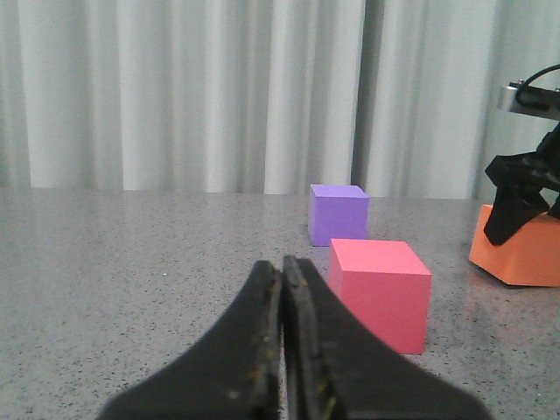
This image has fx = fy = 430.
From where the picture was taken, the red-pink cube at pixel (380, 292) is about 11 inches away.
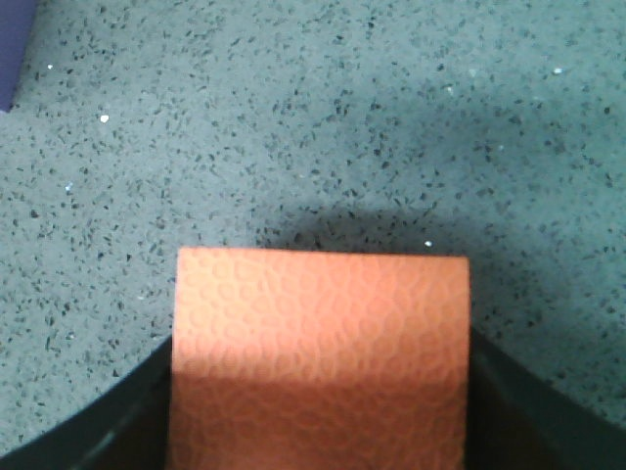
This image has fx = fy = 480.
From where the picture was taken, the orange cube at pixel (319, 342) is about 3 inches away.
